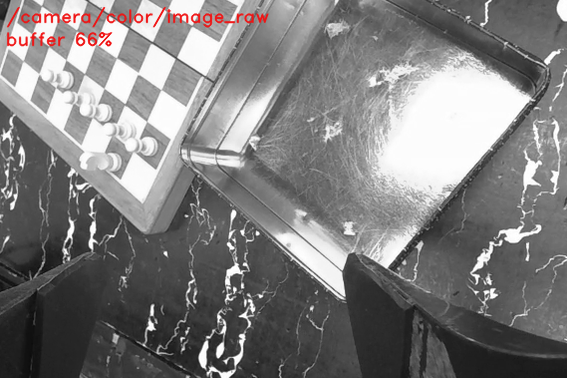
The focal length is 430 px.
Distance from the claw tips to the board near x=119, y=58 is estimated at 298 millimetres.
